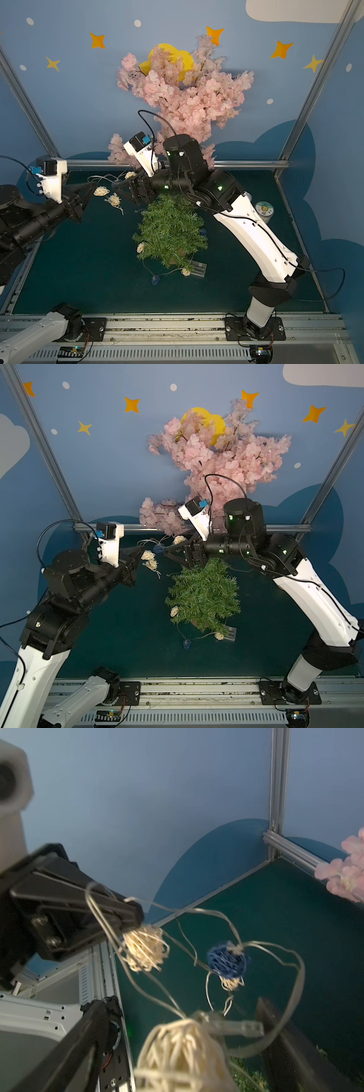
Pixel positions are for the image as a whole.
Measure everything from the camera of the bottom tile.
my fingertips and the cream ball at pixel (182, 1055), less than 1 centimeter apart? no
